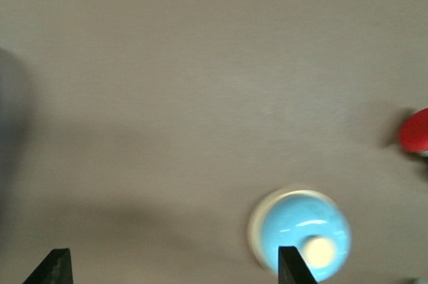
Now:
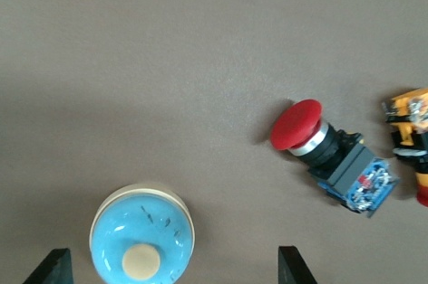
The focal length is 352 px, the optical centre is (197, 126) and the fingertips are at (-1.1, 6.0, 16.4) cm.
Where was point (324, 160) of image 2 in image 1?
out of view
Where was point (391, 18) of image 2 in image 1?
out of view
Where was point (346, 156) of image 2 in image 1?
out of view
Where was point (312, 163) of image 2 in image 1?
out of view
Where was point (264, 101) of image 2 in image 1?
[388, 110]
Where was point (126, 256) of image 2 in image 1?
[306, 247]
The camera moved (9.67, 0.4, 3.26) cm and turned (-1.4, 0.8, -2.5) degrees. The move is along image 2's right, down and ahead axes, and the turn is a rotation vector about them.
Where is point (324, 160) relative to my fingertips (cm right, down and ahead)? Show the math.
Same point in image 1: out of view, so can't triangulate
Depth ≈ 20.9 cm
Right of the camera = (x - centre x) · depth / focal length = (324 - 197) · 20.9 / 352 = 7.5 cm
Down from the camera = (y - centre y) · depth / focal length = (160 - 126) · 20.9 / 352 = 2.0 cm
From the fingertips = (right, down, depth) - fingertips = (7.5, 2.0, 20.9) - (-1.1, 6.0, 16.4) = (8.6, -4.0, 4.5) cm
Between the fingers? no
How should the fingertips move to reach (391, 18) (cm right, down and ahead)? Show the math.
Same point in image 1: out of view, so can't triangulate
Depth ≈ 24.0 cm
Right of the camera ≈ 13.3 cm
Down from the camera ≈ -7.5 cm
From the fingertips = (right, down, depth) - fingertips = (13.3, -7.5, 24.0) - (-1.1, 6.0, 16.4) = (14.4, -13.5, 7.6) cm
Between the fingers? no
